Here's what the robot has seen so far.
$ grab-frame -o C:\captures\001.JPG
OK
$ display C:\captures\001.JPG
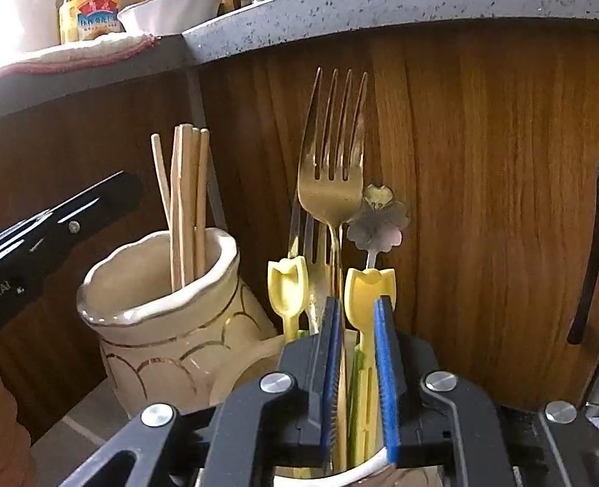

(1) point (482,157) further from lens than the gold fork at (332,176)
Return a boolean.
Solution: True
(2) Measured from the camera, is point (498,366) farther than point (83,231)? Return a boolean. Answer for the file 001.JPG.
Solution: True
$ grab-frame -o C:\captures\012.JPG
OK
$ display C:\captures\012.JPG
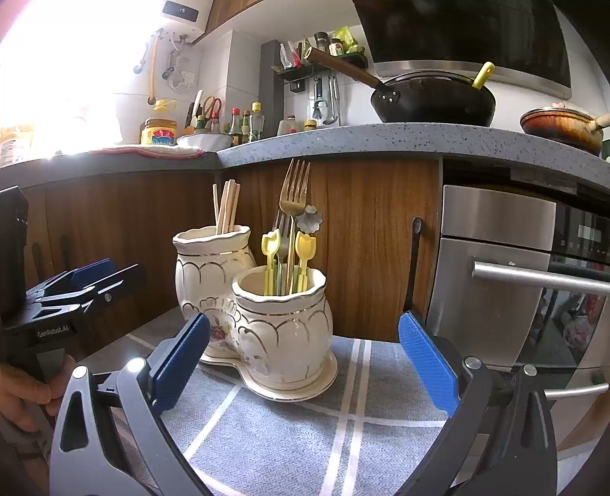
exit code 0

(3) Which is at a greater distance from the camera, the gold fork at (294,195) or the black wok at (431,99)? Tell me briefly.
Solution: The black wok is farther.
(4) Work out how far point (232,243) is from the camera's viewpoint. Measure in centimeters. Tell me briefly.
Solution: Its depth is about 21.2cm.
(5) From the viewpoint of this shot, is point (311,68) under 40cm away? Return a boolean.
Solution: False
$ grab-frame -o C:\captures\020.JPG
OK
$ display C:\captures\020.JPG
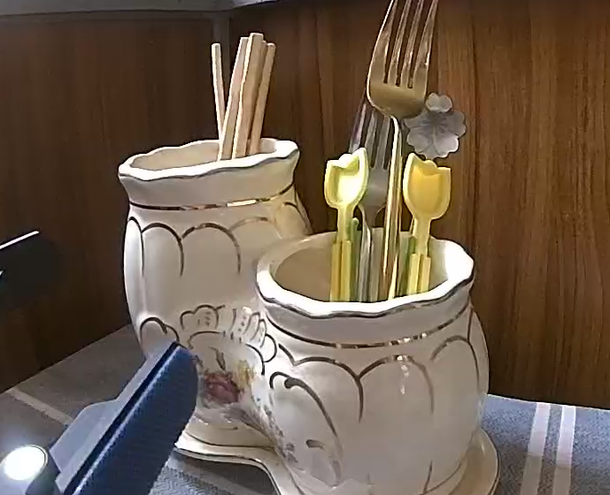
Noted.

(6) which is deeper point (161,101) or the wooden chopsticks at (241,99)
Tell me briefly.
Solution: Point (161,101).
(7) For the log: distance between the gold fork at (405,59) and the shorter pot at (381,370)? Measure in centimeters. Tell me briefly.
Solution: Roughly 14.1cm in a straight line.
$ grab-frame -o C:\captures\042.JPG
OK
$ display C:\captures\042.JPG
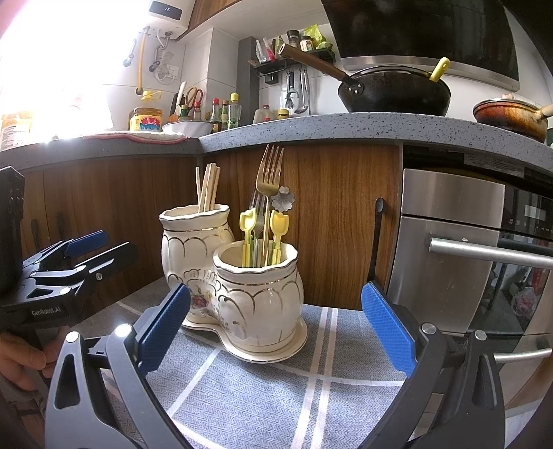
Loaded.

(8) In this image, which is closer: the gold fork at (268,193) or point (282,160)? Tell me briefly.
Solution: Closer: the gold fork at (268,193)
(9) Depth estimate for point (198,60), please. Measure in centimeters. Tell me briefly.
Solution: 82.1cm or so.
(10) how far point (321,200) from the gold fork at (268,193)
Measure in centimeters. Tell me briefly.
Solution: That's roughly 17.3cm.
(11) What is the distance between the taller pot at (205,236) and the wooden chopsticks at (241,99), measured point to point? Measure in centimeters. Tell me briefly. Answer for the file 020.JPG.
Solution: Around 8.7cm, point to point.
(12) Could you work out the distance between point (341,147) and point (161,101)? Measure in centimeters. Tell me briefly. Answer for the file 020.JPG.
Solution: Looks like 19.0cm.
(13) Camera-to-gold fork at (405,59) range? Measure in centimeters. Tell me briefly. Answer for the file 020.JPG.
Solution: It's roughly 23.5cm from the lens.
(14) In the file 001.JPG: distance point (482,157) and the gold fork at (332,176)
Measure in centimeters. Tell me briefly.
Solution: Close to 16.7cm.
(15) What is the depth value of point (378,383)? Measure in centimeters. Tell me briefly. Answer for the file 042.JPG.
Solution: Around 15.2cm.
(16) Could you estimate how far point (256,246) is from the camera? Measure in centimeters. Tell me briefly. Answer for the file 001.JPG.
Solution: Roughly 50.1cm from the viewpoint.
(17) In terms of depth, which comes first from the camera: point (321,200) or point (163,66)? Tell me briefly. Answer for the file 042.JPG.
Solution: The nearer one is point (321,200).
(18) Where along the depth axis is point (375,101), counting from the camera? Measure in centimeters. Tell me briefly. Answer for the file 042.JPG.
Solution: Point (375,101) sits about 42.8cm away.
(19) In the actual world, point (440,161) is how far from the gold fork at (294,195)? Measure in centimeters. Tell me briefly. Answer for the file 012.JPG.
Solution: Around 22.6cm.
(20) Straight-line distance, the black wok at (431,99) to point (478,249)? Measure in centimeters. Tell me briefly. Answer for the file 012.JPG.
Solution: Estimated: 34.6cm.
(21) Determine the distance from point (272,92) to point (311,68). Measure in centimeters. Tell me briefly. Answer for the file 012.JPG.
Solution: Around 23.0cm.
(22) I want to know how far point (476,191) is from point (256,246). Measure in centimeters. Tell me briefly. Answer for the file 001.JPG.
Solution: Somewhere around 30.2cm.
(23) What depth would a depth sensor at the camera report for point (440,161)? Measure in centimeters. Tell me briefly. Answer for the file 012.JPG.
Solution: Looks like 28.3cm.
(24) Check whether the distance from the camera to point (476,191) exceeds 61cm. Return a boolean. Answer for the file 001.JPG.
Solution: False
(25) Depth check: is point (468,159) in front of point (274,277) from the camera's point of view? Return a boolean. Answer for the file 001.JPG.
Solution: False
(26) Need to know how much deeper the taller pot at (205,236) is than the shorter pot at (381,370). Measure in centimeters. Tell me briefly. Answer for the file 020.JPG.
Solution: Just about 4.5cm.
